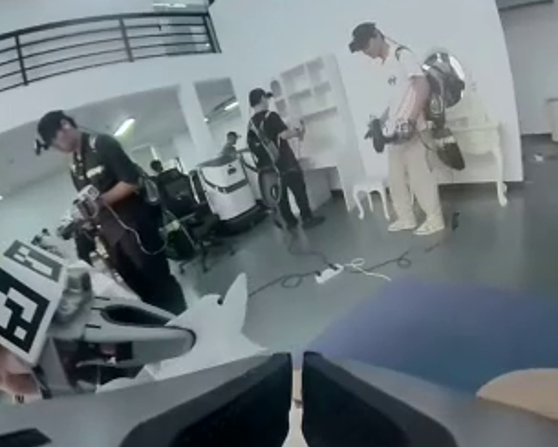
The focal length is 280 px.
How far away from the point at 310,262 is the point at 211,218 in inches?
58.61

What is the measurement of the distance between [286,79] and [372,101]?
1.213 m

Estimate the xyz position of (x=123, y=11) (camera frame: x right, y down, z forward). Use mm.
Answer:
(-2356, -3070, 3192)

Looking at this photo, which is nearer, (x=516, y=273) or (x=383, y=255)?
(x=516, y=273)

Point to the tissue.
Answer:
[203, 323]

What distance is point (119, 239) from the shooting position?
5.058 ft

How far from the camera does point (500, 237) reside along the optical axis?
182.6 cm

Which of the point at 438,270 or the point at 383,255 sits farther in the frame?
the point at 383,255

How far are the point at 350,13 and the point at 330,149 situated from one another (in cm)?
169.8

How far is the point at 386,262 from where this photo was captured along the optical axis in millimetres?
2098

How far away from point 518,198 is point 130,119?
223.62 inches

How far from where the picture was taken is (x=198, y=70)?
3.906 meters

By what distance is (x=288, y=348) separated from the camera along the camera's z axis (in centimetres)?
162.2

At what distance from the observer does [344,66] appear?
3028 millimetres

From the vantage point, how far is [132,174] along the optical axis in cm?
152.1

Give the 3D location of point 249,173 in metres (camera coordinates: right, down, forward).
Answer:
(-0.438, -0.742, 4.037)

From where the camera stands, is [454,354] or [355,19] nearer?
[454,354]

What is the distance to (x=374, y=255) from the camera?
7.409 feet
